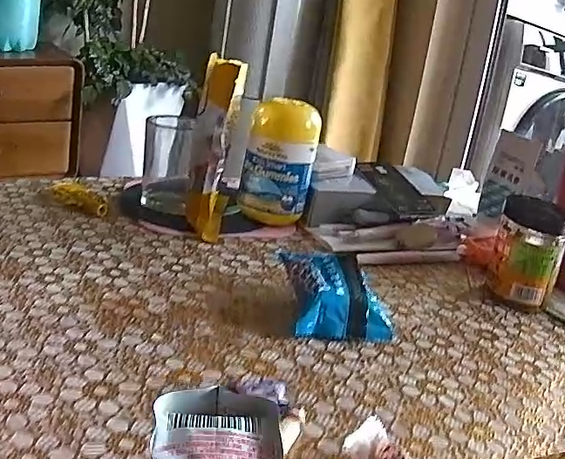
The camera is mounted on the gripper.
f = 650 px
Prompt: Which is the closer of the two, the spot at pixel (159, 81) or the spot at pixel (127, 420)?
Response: The spot at pixel (127, 420) is closer to the camera.

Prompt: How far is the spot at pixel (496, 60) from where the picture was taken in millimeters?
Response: Around 1608 mm.

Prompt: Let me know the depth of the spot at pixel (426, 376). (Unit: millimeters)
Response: 401 mm or so.

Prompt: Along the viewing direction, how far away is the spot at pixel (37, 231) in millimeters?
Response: 507 mm, roughly.

